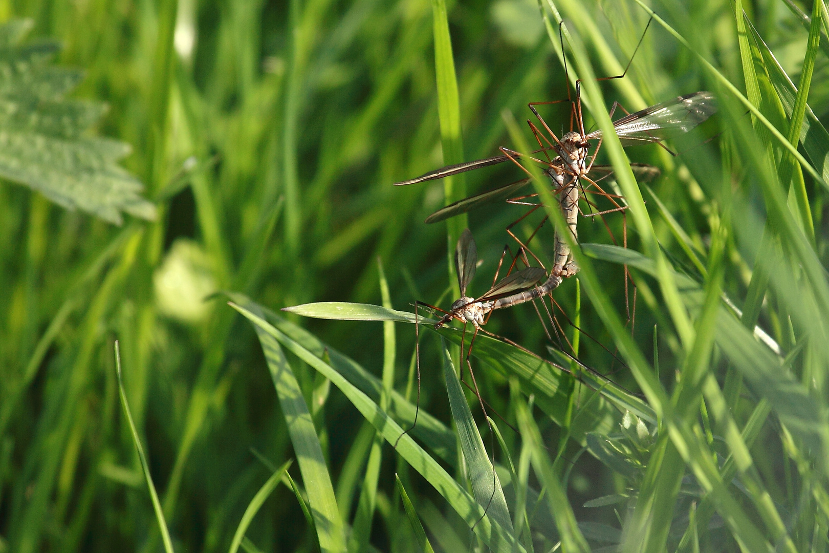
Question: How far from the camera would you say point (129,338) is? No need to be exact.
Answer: Maybe 0.13 meters.

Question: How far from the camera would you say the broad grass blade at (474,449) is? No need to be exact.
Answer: Maybe 0.09 meters.

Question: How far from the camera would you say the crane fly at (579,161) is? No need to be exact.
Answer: Maybe 0.11 meters.

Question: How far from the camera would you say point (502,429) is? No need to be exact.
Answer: Maybe 0.11 meters.

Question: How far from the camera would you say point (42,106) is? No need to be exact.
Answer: Maybe 0.15 meters.

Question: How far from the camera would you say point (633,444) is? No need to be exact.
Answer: Maybe 0.09 meters.

